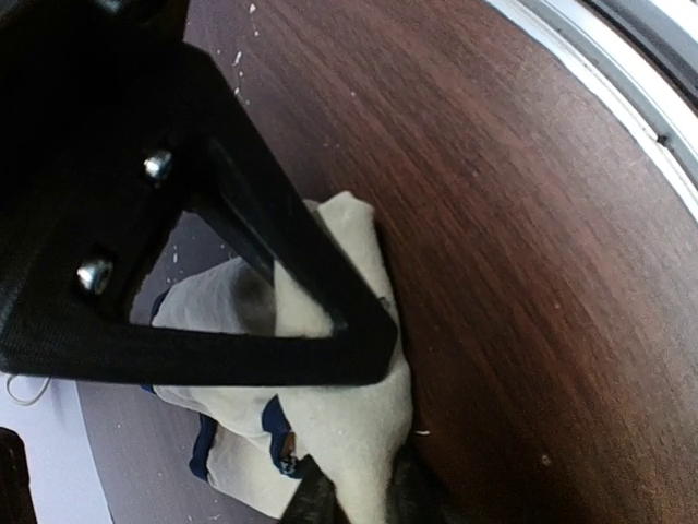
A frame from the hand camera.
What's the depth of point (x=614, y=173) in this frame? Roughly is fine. 6 cm
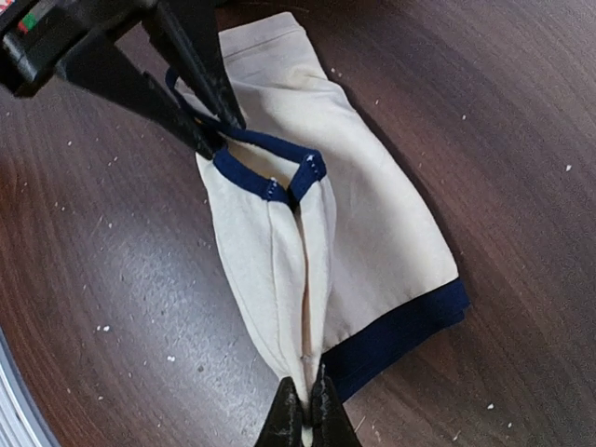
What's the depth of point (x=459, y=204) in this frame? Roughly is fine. 15 cm
